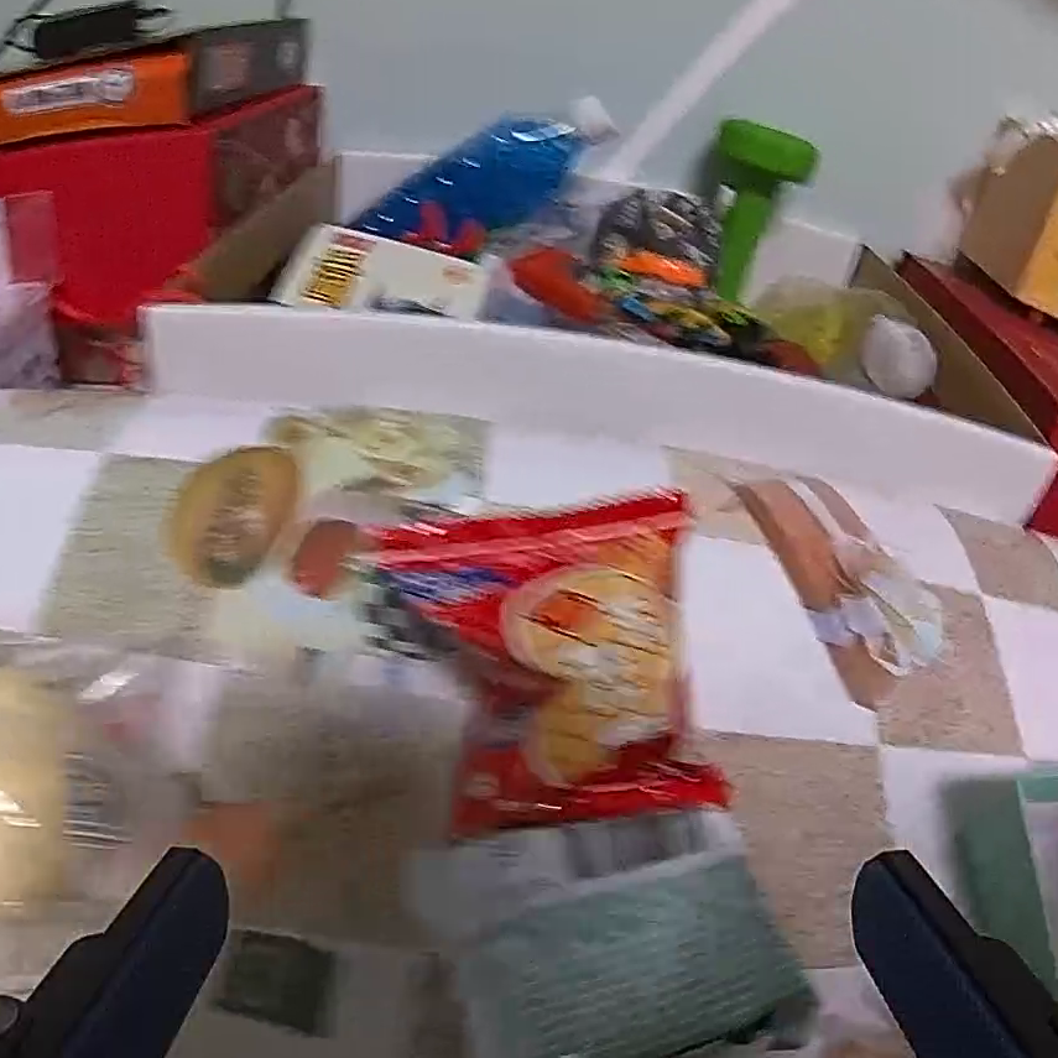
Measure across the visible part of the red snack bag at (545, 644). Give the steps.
Real span ~ 6.6 cm
Opposite edges: (527, 514), (570, 820)
Span in pixels = sqrt((570 - 527)**2 + (820 - 514)**2) = 309 px
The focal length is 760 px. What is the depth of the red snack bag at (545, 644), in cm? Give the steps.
Distance = focal length * real span / span in pixels = 760 * 6.6 / 309 = 16.2 cm
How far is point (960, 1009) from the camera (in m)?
0.073
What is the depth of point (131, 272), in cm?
34.3
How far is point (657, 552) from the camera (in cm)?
16.7
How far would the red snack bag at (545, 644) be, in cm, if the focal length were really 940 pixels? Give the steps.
Distance = focal length * real span / span in pixels = 940 * 6.6 / 309 = 20.1 cm
